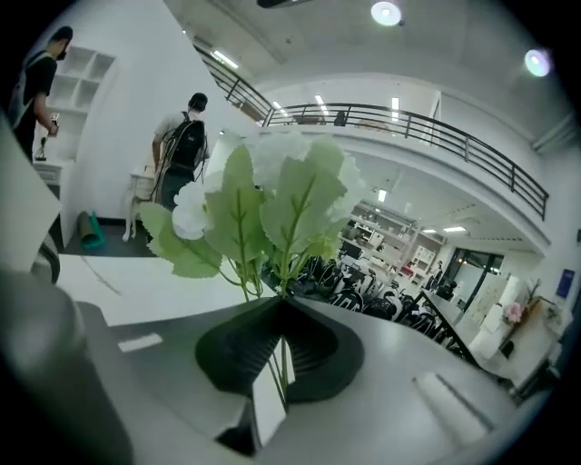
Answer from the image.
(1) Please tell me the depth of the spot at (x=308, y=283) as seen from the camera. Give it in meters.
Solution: Roughly 1.799 m from the viewpoint.
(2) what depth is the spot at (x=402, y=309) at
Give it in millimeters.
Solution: Around 1310 mm.
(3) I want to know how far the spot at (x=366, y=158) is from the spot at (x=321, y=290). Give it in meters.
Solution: Looks like 2.476 m.
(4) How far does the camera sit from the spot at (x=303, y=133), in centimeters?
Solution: The depth is 270.4 cm.
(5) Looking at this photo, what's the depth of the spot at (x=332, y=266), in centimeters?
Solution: Roughly 172.2 cm from the viewpoint.
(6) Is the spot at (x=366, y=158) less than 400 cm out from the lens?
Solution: Yes.
